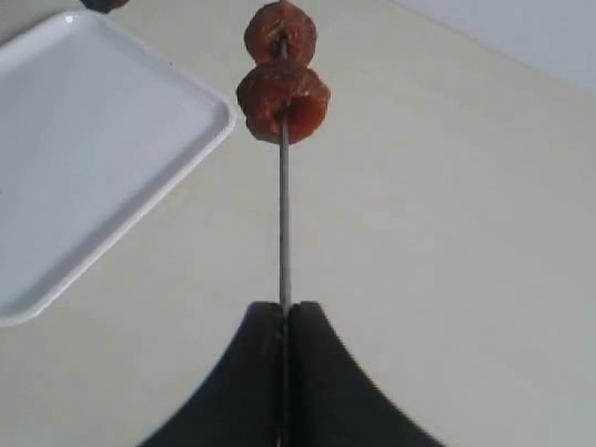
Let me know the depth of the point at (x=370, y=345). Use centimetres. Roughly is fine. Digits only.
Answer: 40
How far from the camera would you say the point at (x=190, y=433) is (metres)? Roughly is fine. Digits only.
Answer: 0.07
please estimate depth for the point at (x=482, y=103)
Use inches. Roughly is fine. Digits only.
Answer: 22
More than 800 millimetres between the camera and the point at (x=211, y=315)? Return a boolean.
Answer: False
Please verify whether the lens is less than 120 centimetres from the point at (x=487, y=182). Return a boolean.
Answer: True
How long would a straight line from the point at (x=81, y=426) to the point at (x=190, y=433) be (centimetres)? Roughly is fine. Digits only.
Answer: 30
